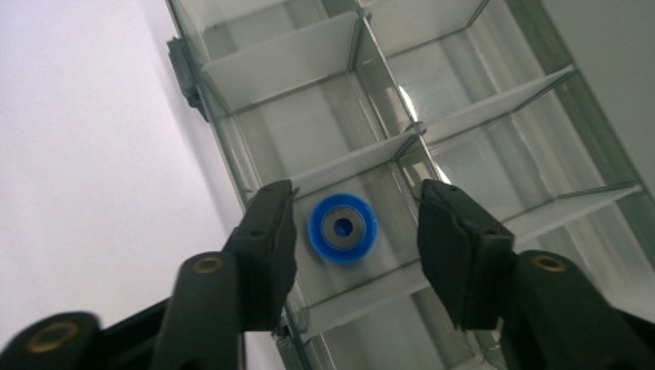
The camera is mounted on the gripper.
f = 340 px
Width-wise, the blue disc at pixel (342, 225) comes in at 3 centimetres.
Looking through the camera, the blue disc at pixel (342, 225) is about 15 centimetres away.
